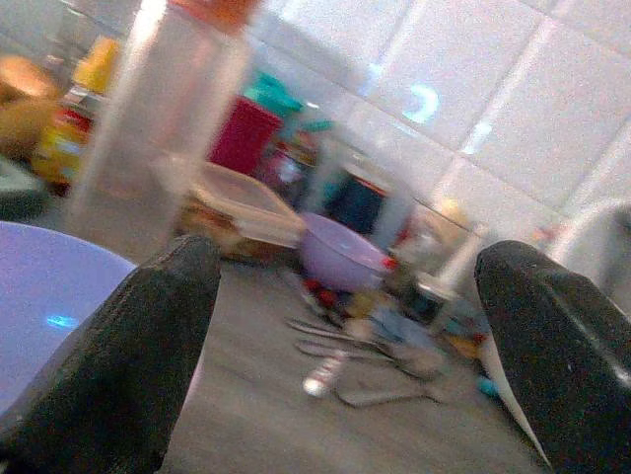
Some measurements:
point [293, 363] distance to camera: 33.2 cm
camera range to point [403, 269]: 61.3 cm
camera-to-point [376, 391] distance: 36.1 cm
point [115, 454] z-depth: 6.1 cm
point [70, 247] or point [398, 247] in front: point [70, 247]
